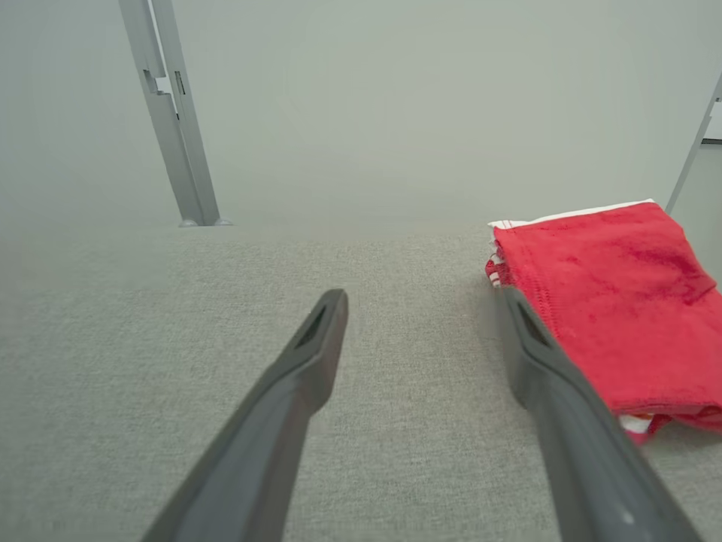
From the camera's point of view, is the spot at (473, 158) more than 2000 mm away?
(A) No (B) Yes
(A) No
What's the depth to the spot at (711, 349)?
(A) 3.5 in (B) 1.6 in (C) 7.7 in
(C) 7.7 in
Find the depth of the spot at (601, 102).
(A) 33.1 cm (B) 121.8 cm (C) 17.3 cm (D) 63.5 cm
(D) 63.5 cm
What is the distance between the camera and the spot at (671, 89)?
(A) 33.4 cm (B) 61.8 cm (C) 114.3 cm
(B) 61.8 cm
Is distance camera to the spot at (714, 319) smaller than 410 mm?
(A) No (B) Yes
(B) Yes
